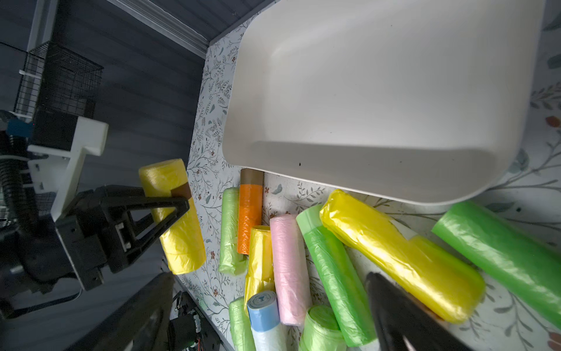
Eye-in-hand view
left or right of the jaws: the pale pink roll at (289, 254)
Answer in JSON.
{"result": "right"}

Teleop check — nudging the hand 1 inch forward, would it still be short of the blue-and-white roll at (267, 329)? Answer in JSON.
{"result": true}

The gripper tips — how far from the yellow roll at (435, 277), in inches? Answer in JSON.
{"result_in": 6.4}

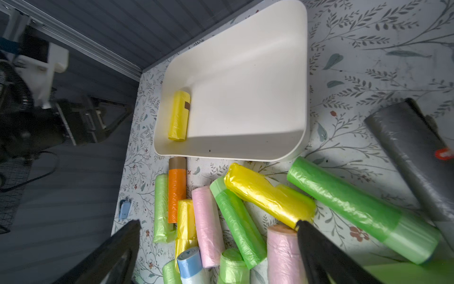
left or right of the jaws: the yellow roll at (286, 203)
Answer in JSON.
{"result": "right"}

Teleop check — nudging the hand 2 inches forward, would it still be short of the yellow roll at (286, 203)? Answer in JSON.
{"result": true}

The gripper tips — how far from the pale pink roll at (211, 246), in inches? Answer in JSON.
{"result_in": 9.5}

